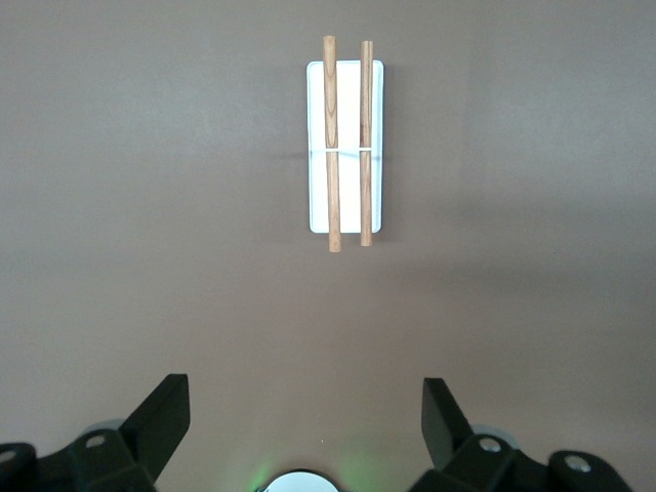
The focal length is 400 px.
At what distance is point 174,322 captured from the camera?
0.643 metres

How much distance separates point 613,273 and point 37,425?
3.255ft

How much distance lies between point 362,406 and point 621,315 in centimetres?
43.7

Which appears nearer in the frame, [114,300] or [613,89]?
[613,89]

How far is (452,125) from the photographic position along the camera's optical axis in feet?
1.844

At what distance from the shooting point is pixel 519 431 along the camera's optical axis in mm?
668

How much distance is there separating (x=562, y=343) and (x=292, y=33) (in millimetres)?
622

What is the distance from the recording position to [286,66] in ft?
1.807

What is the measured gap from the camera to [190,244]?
613mm

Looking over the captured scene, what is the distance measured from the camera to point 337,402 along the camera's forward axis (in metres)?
0.667

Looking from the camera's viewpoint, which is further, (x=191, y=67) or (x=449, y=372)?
(x=449, y=372)

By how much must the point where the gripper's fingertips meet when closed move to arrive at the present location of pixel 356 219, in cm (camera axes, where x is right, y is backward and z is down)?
(4.4, -37.1, -10.3)

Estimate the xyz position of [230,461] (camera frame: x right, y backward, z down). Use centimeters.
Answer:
(-17.9, -70.0, 37.5)

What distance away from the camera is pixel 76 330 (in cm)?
65.1

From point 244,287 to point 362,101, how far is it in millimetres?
331

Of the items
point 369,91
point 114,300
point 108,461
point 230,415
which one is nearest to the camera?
point 108,461

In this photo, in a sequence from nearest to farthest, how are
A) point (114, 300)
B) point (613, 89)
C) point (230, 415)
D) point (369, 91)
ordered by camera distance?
point (369, 91) → point (613, 89) → point (114, 300) → point (230, 415)

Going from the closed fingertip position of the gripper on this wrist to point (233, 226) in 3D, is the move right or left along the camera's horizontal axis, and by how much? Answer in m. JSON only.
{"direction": "left", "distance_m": 0.139}

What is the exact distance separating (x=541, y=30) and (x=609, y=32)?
0.089 metres

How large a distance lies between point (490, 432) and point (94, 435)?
705 millimetres

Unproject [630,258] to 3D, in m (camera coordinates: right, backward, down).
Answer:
(0.454, -0.597, 0.013)

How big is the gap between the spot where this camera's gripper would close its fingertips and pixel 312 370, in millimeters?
509

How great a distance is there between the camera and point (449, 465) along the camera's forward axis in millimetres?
95

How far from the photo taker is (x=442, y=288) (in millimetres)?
617

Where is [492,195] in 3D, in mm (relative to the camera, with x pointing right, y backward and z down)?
(237, -582, -81)

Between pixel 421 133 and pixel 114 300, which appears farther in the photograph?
pixel 114 300

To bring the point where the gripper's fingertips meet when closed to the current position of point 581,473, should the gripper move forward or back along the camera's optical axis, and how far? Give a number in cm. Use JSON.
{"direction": "back", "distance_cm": 7.3}
